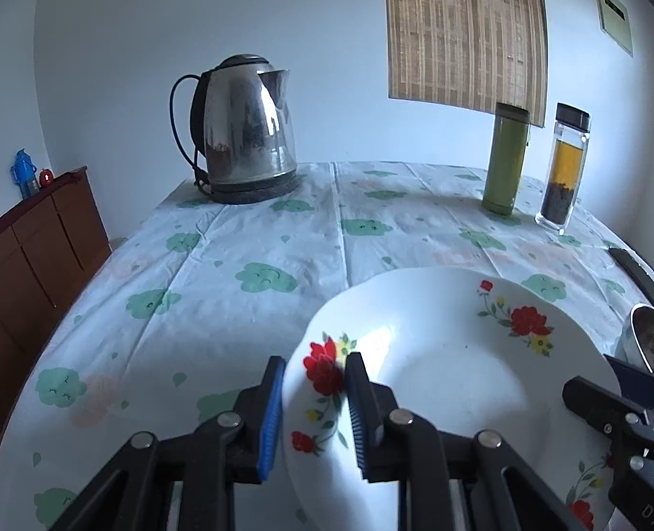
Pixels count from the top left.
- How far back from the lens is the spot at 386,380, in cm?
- 13.5 centimeters
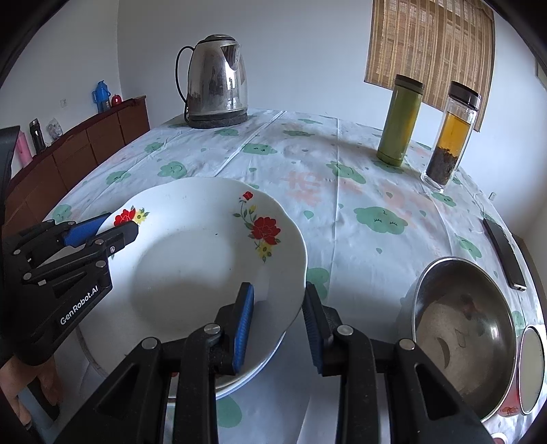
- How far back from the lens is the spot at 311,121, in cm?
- 50.2 centimeters
